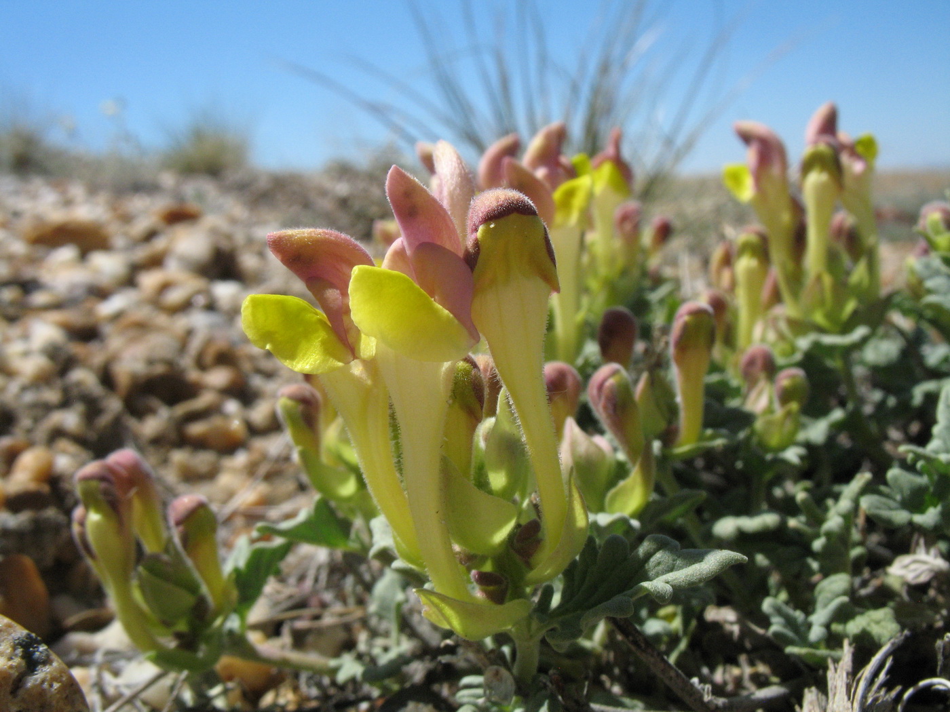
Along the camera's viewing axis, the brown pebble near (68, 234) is 266 millimeters out.
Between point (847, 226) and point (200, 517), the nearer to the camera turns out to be point (200, 517).
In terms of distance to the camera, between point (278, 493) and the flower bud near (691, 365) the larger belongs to point (278, 493).
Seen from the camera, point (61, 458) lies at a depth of 154 millimeters.
